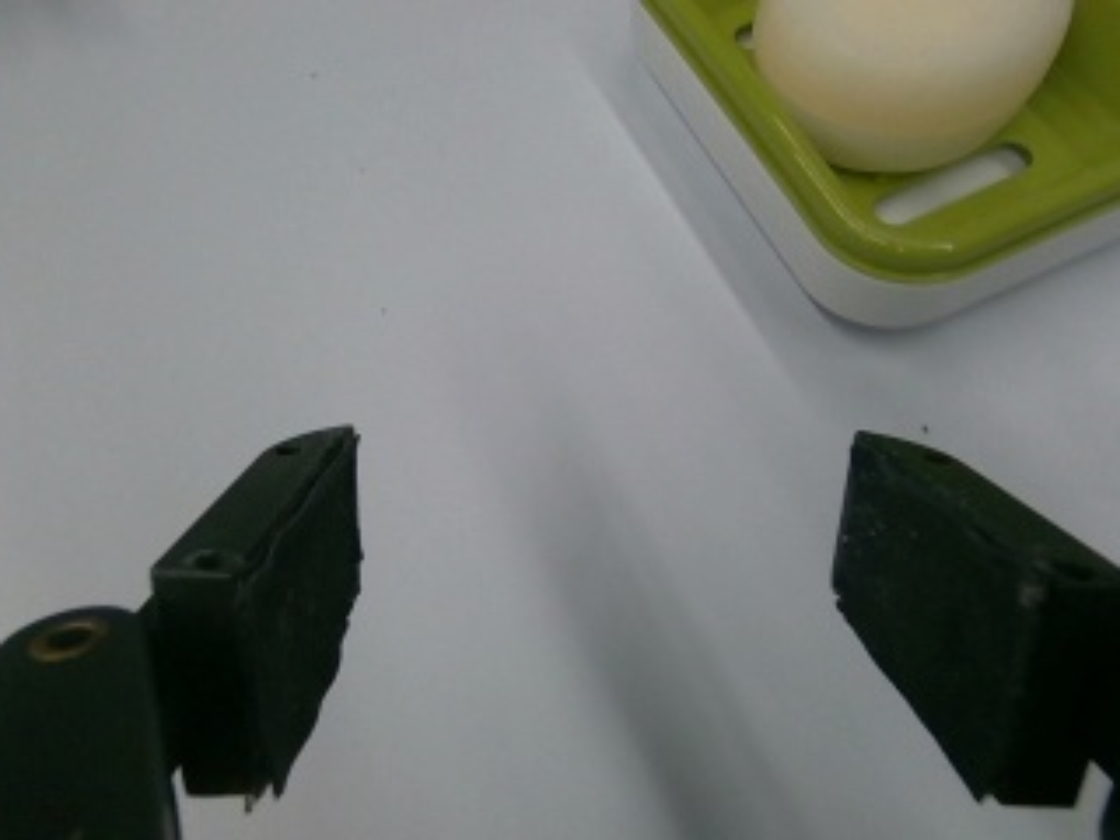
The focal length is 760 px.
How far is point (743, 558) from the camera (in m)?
0.168
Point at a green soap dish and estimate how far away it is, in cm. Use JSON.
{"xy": [904, 246], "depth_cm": 15.6}
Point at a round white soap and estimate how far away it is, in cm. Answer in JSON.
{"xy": [904, 78], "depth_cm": 16.4}
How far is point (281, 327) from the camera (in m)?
0.213
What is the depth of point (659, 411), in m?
0.184
